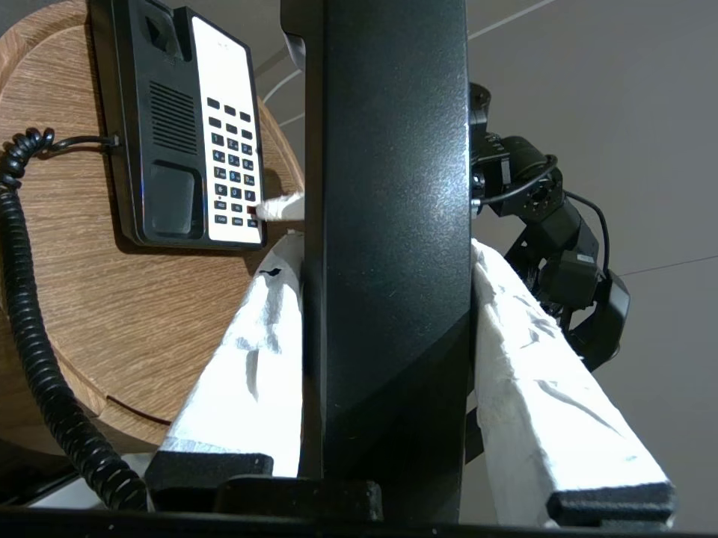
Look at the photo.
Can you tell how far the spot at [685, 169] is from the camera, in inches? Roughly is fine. It's about 33 in away.
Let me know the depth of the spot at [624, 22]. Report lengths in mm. Depth: 841 mm.
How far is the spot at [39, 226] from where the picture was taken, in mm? 315 mm or so.
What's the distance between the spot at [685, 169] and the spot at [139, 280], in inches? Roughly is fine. About 34 in, straight-line.
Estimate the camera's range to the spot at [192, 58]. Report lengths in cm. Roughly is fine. Roughly 41 cm from the viewpoint.
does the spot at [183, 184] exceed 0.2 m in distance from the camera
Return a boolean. true
